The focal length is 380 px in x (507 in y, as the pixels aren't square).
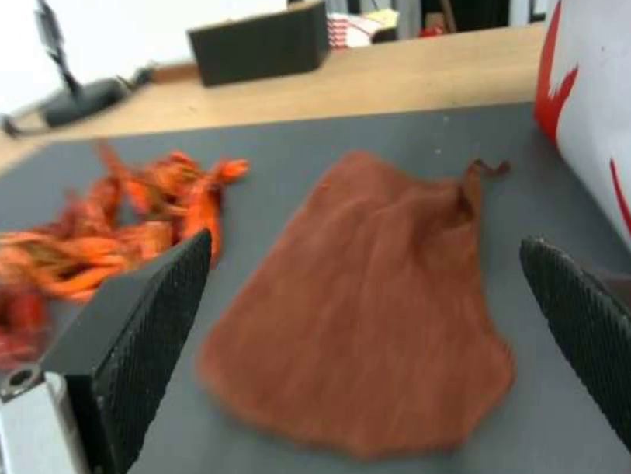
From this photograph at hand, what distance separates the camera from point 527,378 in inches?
7.29

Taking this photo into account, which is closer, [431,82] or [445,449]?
[445,449]

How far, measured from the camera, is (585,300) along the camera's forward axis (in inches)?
3.58

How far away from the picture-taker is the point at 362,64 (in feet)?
1.982

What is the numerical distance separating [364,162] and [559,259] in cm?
21.2

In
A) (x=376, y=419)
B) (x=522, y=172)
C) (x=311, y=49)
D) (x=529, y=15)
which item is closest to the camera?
(x=376, y=419)

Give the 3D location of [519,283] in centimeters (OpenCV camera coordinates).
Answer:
(12.7, 2.2, 22.8)

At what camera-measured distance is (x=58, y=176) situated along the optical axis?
0.524 m

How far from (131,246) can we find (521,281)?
0.921 feet

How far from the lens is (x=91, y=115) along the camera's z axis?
2.362 feet

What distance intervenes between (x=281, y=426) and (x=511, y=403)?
112mm

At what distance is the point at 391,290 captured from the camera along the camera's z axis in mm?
207

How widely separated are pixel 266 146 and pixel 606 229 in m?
0.338

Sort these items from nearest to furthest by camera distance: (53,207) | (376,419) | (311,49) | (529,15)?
(376,419) → (53,207) → (311,49) → (529,15)

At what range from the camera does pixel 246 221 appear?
13.47 inches

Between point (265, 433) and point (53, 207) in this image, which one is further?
point (53, 207)

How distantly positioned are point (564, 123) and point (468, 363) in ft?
0.557

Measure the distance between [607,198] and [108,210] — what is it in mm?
396

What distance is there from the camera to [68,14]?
35.83 inches

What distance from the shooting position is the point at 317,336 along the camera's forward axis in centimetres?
19.1

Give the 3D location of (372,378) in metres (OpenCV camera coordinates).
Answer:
(0.027, 0.050, 0.178)

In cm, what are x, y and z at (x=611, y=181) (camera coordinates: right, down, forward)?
(17.0, -2.4, 20.5)

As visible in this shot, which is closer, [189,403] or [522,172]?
[189,403]
